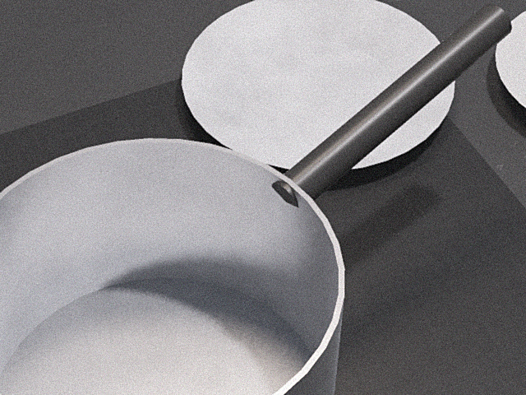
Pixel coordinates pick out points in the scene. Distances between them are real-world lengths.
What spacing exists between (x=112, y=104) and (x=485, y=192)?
0.860ft

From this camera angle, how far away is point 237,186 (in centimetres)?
77.4

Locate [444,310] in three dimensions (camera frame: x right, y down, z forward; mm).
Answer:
(108, 68, 830)

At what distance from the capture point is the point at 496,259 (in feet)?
2.816

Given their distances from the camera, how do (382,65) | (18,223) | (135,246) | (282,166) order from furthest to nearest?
(382,65), (282,166), (135,246), (18,223)

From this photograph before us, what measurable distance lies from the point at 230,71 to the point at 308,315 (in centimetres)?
24.4

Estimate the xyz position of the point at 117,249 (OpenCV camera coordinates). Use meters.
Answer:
(-0.086, 0.031, 0.820)

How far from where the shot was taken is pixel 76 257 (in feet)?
2.656

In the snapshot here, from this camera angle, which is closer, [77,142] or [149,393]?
[149,393]

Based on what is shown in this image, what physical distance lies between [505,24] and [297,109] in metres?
0.194

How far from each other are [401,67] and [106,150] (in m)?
0.285

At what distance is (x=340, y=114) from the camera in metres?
0.944

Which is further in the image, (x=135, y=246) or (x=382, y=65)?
(x=382, y=65)

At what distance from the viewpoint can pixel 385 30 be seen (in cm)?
99.4

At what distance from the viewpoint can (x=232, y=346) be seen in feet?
2.647

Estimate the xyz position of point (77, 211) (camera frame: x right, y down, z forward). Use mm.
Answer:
(-105, 8, 786)

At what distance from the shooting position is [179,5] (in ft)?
3.398

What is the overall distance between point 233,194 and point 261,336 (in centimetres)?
9.0

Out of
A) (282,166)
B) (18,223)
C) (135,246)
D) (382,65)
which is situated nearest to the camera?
(18,223)

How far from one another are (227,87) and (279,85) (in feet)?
0.120

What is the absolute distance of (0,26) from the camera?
1.019m

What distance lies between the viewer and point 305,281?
775 mm
